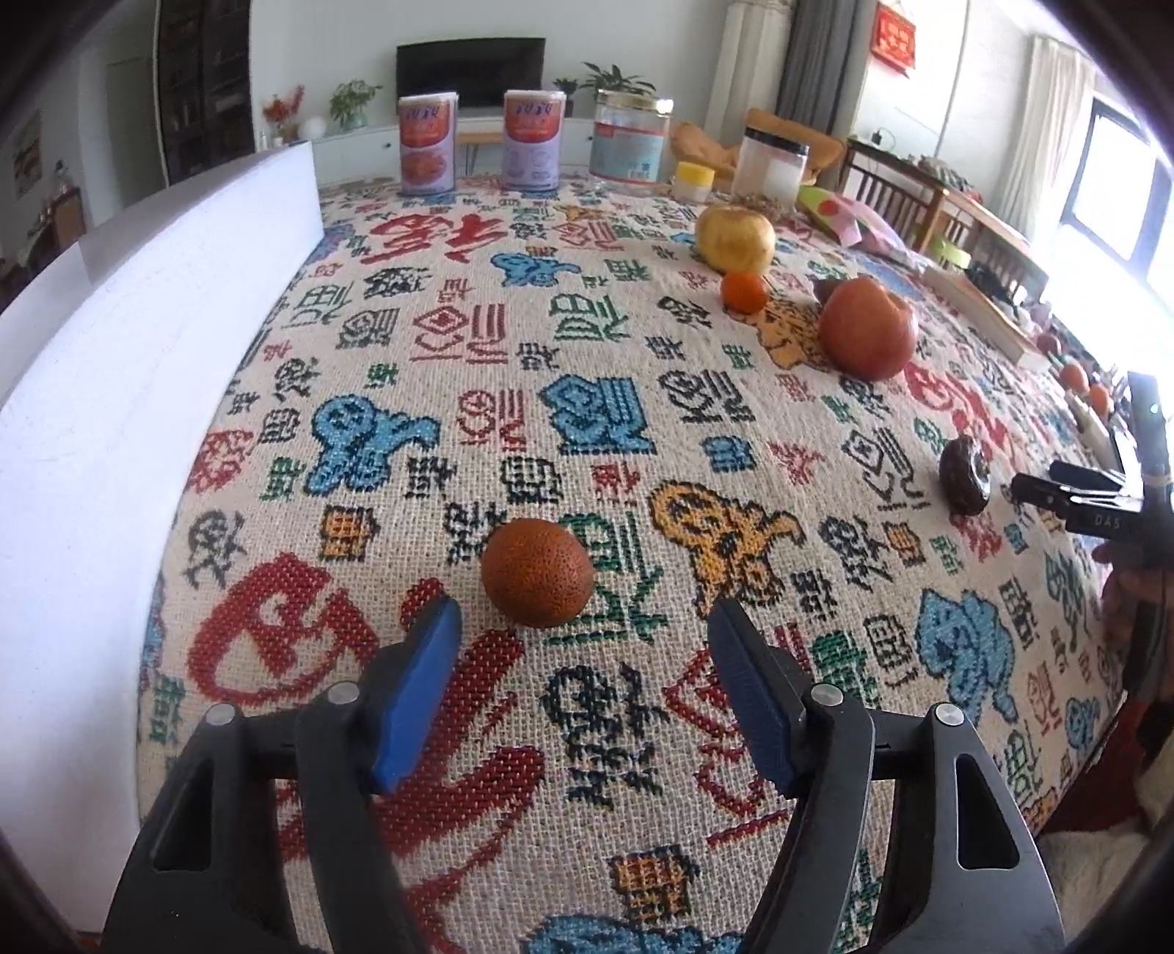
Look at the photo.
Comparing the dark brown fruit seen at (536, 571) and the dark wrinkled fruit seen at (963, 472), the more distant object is the dark wrinkled fruit.
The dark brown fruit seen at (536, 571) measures 3.1 centimeters across.
